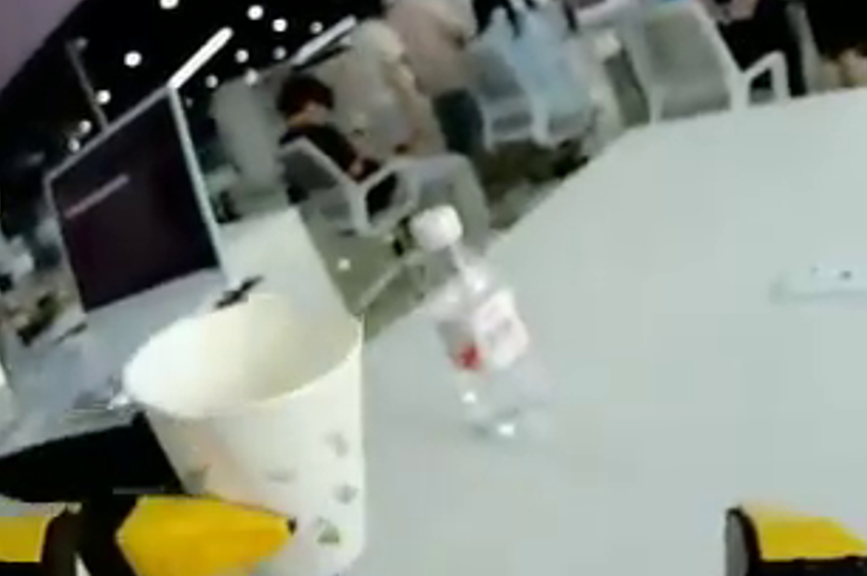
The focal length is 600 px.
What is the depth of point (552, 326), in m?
0.555
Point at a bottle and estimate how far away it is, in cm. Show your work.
Pixel: (475, 312)
Endpoints: (440, 334), (514, 306)
Size in the image = √((514 − 440)² + (334 − 306)²) = 79 px
True size ≈ 5.5 cm
Distance from the camera = focal length × true size / size in the image = 600 × 5.5 / 79 = 41.8 cm
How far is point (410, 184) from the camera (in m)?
2.900
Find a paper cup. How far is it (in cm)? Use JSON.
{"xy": [204, 393], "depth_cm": 17.7}
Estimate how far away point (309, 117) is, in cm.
270.7
